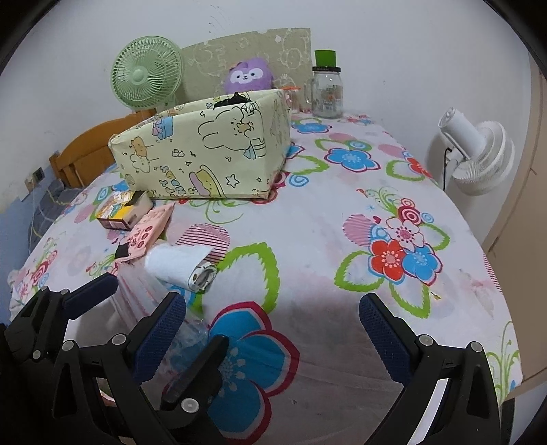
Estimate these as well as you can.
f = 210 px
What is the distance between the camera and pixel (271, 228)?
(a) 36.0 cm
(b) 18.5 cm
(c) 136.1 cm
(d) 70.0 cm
(b) 18.5 cm
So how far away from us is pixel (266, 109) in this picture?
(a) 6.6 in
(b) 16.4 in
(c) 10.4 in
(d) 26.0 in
(a) 6.6 in
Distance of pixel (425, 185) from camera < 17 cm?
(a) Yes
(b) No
(b) No
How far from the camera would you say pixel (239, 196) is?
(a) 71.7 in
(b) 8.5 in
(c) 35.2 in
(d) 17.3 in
(b) 8.5 in
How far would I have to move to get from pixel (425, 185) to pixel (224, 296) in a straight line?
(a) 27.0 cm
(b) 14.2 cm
(a) 27.0 cm
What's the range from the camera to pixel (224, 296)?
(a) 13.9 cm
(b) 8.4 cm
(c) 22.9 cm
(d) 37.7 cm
(a) 13.9 cm
